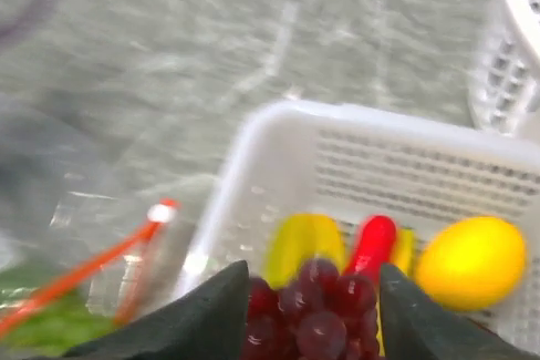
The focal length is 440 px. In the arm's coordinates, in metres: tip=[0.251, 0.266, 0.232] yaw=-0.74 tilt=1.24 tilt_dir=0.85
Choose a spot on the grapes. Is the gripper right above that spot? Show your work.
Grapes: at (321, 331)
Going straight down, the gripper lands at: (319, 293)
Gap right in the image: about 0.001 m
Gap up in the image: about -0.016 m
Image right, in the arm's axes = (cos(yaw), sin(yaw)) = (cos(-0.74), sin(-0.74)) = (0.738, -0.674)
Image up, in the arm's axes = (-sin(yaw), cos(yaw)) = (0.674, 0.738)
Move = gap right * image right + gap up * image up = 0.001 * (0.738, -0.674) + (-0.016) * (0.674, 0.738) = (-0.010, -0.012) m
Target = tip + move = (0.251, 0.266) + (-0.010, -0.012) = (0.241, 0.254) m
Distance to move = sqrt((-0.010)^2 + (-0.012)^2) = 0.016 m
Lined up (within 0.02 m)? 0.016 < 0.02, so yes
